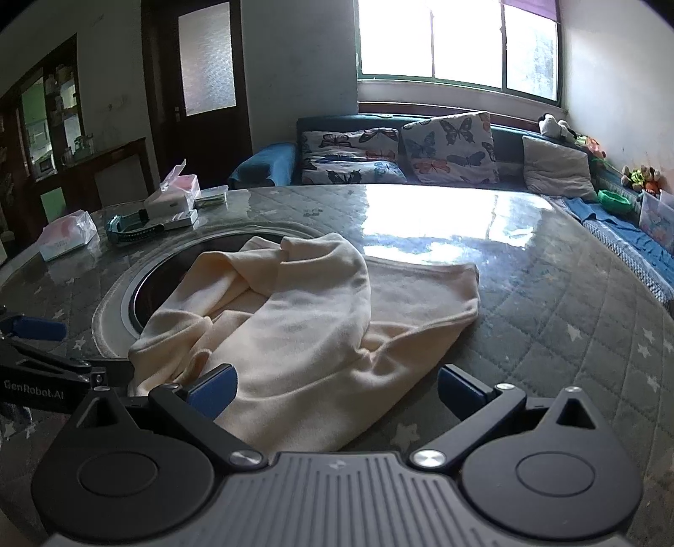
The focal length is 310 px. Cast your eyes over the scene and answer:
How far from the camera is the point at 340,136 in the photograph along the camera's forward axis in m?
1.805

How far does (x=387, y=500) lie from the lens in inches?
1.72

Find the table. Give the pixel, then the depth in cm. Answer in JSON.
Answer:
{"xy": [589, 336], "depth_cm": 23.9}

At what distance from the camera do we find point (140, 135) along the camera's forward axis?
196.9 centimetres

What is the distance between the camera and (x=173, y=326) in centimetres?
22.6

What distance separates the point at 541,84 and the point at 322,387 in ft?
11.318

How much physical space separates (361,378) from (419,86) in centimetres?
278.4

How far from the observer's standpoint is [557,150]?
1623 millimetres

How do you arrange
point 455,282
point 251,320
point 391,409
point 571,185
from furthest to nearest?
point 571,185 > point 455,282 > point 251,320 > point 391,409

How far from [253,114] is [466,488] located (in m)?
2.378

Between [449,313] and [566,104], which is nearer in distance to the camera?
[449,313]

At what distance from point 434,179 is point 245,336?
1780 millimetres

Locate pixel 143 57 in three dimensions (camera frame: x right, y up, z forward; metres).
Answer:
(-1.546, 1.862, 1.589)

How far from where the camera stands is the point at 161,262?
400 mm

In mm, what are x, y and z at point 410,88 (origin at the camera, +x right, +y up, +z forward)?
(625, 1734, 2219)

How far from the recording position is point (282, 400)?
192 mm

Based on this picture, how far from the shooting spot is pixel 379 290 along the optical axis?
0.309 meters

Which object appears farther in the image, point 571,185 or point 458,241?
point 571,185
